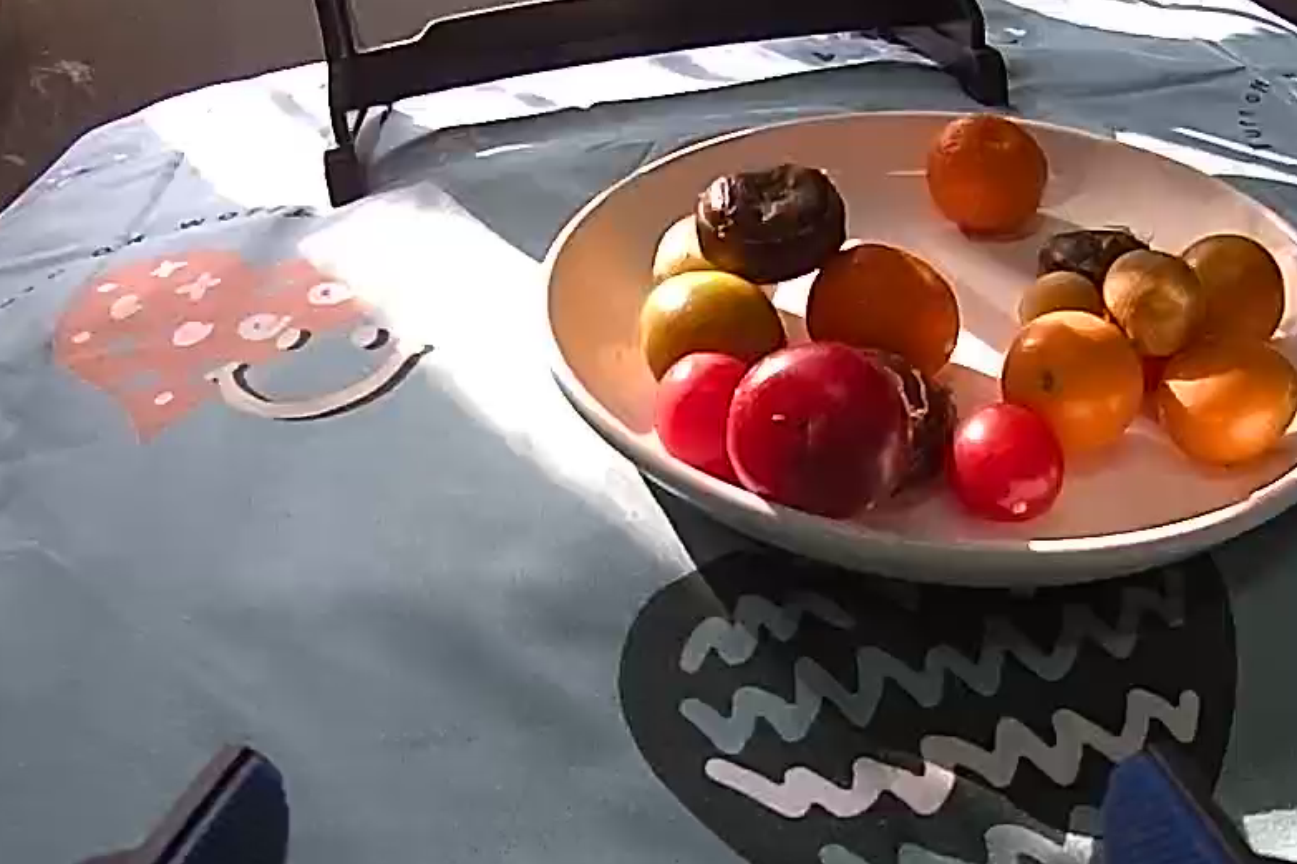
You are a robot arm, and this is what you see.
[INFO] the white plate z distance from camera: 24.9 cm
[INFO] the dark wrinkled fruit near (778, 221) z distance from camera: 27.9 cm
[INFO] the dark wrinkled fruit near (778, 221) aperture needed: 4.2 cm
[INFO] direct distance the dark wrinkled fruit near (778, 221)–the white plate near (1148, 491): 12.5 cm
